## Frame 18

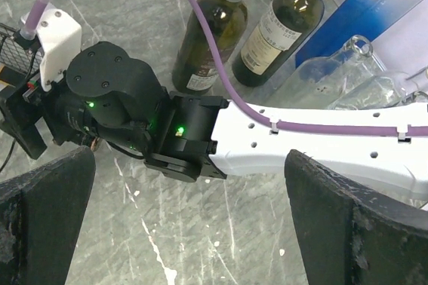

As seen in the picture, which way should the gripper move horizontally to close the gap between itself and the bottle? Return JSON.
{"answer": "right"}
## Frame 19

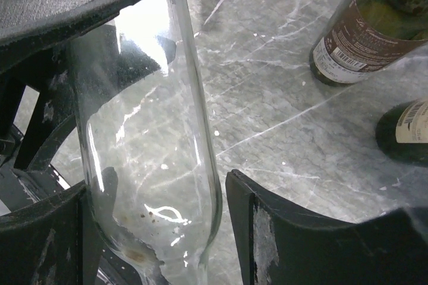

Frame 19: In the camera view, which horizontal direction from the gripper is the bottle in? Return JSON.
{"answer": "right"}
